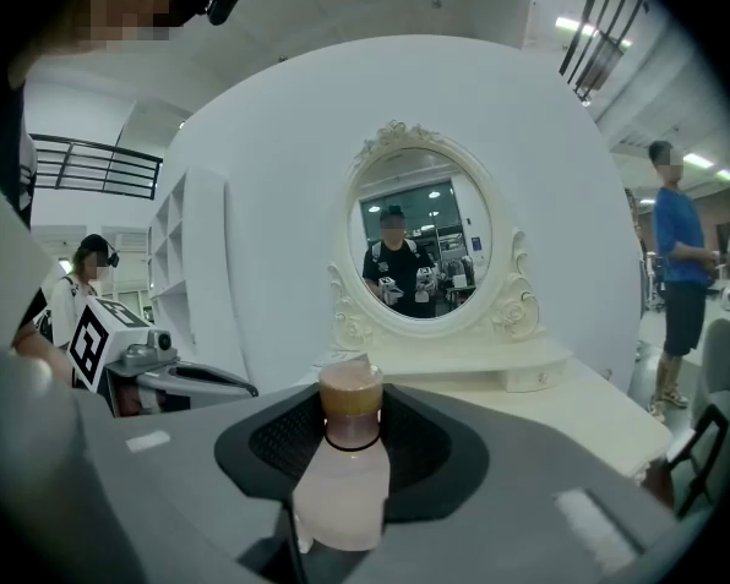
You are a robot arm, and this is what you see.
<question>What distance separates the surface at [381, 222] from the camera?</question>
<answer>It's 0.595m away.</answer>
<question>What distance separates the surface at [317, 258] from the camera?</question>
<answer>It's 0.683m away.</answer>
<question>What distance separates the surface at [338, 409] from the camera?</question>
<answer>It's 0.084m away.</answer>
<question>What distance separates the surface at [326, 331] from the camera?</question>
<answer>It's 0.695m away.</answer>
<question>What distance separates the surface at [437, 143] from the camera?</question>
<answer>It's 0.465m away.</answer>
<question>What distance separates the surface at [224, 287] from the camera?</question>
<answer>It's 0.856m away.</answer>
